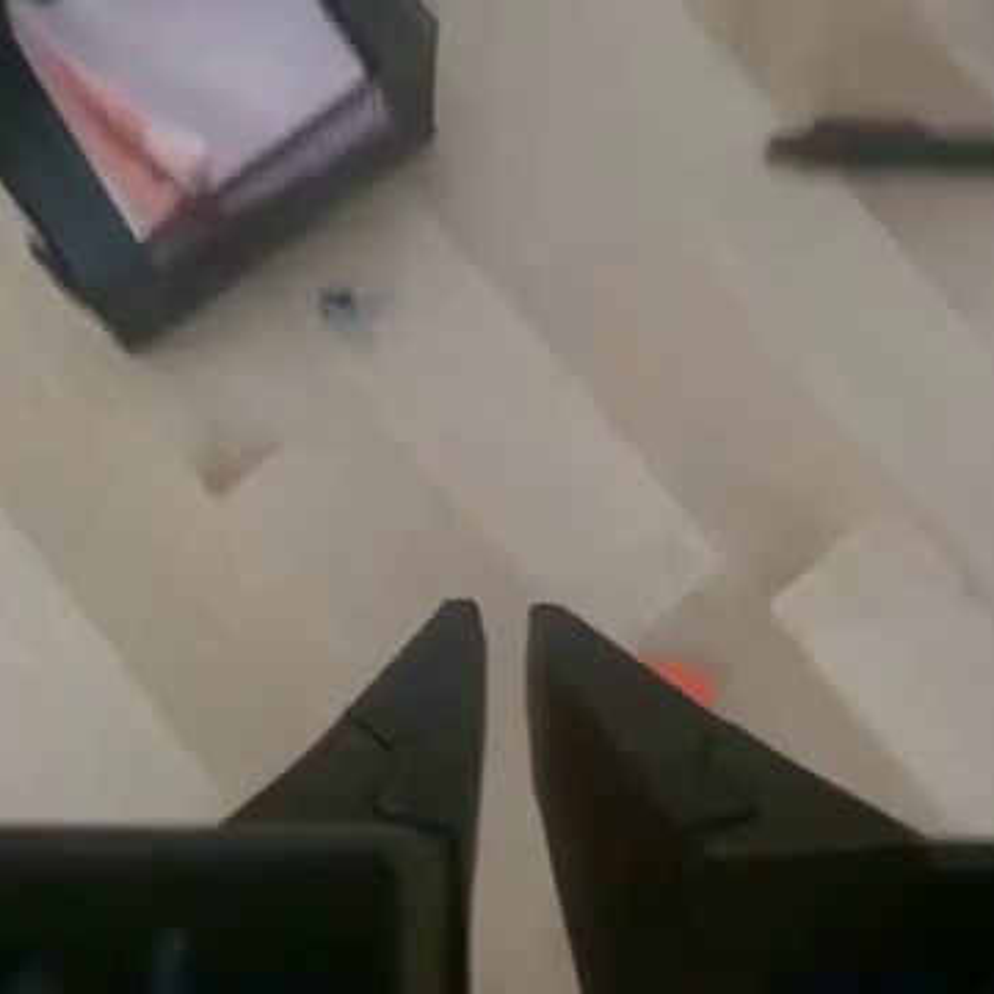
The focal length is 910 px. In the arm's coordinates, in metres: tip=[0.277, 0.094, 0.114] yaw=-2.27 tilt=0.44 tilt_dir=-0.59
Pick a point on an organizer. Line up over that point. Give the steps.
Organizer: pixel (211, 139)
Where the gripper would land: (478, 610)
Gap right in the image ≈ -0.068 m
Gap up in the image ≈ 0.118 m
Image right, in the arm's axes = (cos(yaw), sin(yaw)) = (cos(-2.27), sin(-2.27)) = (-0.644, -0.765)
Image up, in the arm's axes = (-sin(yaw), cos(yaw)) = (0.765, -0.644)
Move = gap right × image right + gap up × image up = -0.068 × (-0.644, -0.765) + 0.118 × (0.765, -0.644) = (0.134, -0.024) m
Target = tip + move = (0.277, 0.094) + (0.134, -0.024) = (0.411, 0.070) m
Length of the move = √(0.134² + (-0.024)²) = 0.136 m
Lined up before the move (within 0.02 m)? 0.136 ≥ 0.02, so no
